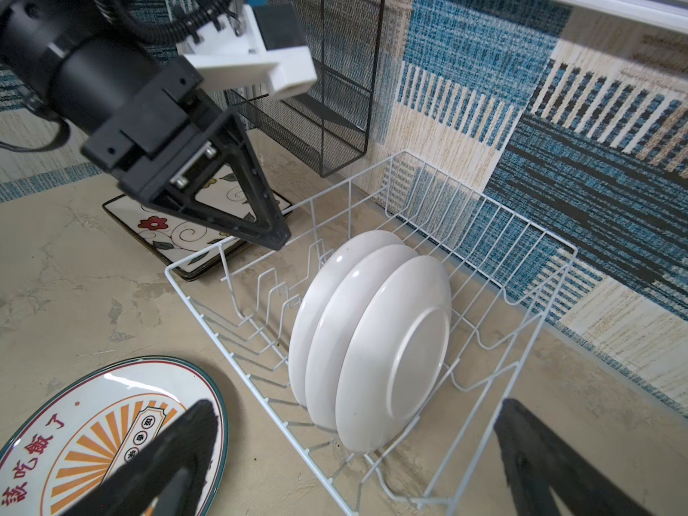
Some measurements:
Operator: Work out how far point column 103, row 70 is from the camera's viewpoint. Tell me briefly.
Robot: Looking through the camera, point column 103, row 70 is about 0.156 metres away.
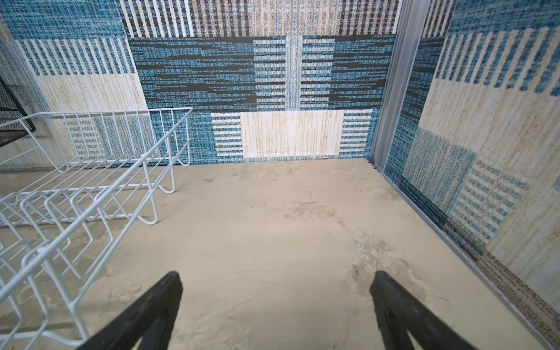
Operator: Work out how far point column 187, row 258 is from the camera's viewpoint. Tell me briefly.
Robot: Looking through the camera, point column 187, row 258 is about 0.259 metres away.
